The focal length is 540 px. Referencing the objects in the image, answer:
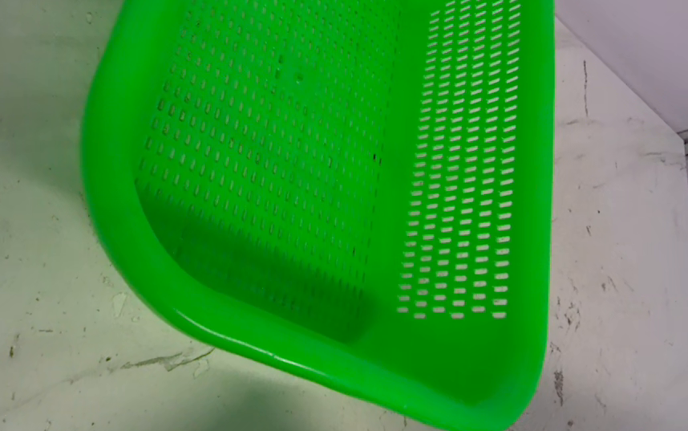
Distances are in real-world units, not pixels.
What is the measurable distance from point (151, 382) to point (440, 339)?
17.0 cm

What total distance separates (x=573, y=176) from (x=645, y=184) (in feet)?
0.592

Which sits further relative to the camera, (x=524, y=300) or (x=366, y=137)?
(x=366, y=137)

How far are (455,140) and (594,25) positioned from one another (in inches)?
16.88

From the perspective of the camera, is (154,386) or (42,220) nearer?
(42,220)

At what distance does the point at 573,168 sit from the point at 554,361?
203 millimetres

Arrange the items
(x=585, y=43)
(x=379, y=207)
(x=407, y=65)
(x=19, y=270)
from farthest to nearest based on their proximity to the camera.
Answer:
1. (x=585, y=43)
2. (x=407, y=65)
3. (x=379, y=207)
4. (x=19, y=270)

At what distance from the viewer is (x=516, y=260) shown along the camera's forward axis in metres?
0.333

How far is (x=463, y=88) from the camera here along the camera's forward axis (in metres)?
0.402

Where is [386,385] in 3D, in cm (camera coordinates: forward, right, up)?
(24.0, 1.6, -6.9)

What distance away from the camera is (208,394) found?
276mm

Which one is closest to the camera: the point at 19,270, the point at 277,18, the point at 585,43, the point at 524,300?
the point at 19,270

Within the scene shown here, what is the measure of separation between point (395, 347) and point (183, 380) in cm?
13.8

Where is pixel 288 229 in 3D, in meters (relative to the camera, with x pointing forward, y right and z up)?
(0.331, -0.036, -0.008)

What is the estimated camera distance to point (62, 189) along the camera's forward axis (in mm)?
243

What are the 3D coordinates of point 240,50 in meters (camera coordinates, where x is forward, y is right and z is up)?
(0.331, -0.066, 0.095)

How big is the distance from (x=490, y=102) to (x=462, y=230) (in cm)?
8.6

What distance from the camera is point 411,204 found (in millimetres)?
384

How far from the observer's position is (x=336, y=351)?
0.730ft

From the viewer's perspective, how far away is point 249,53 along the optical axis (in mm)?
335

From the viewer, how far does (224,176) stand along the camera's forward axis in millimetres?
304

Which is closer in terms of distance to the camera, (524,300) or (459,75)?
(524,300)

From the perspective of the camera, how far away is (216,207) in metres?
0.297
